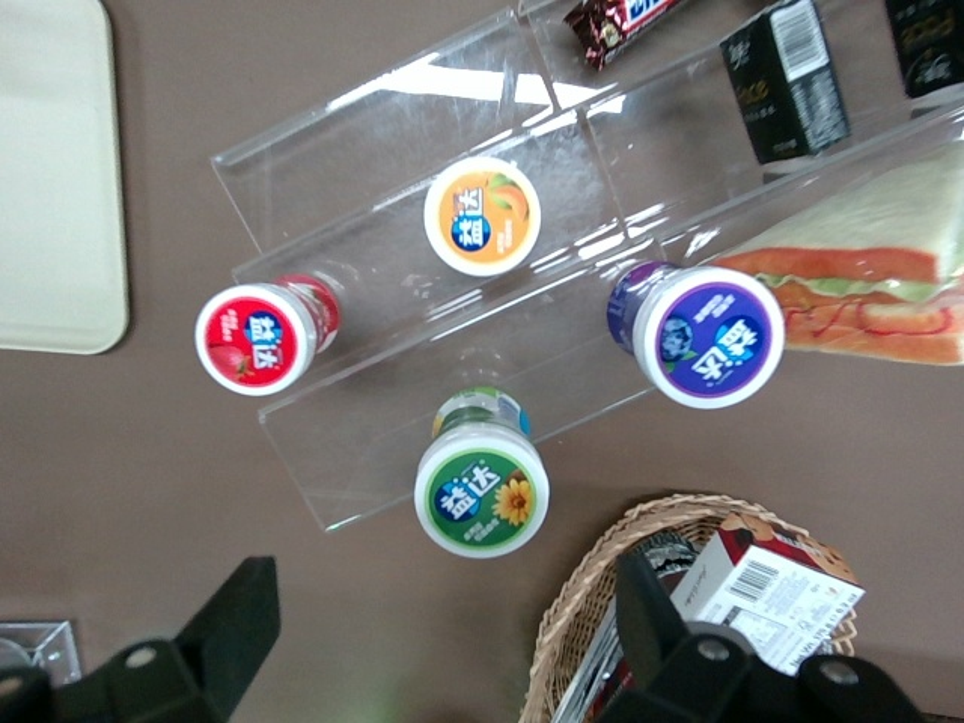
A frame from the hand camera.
In the gripper's forward direction, the gap from the tips to the black packet seen at x=777, y=61 measures 15.5 centimetres.
The displacement from the fingertips to the sandwich seen at x=862, y=270 in the end-effector frame is 15.0 centimetres to the right, 7.9 centimetres up and 7.3 centimetres forward.
Measured against the claw, the black packet seen at x=777, y=61 lies right.
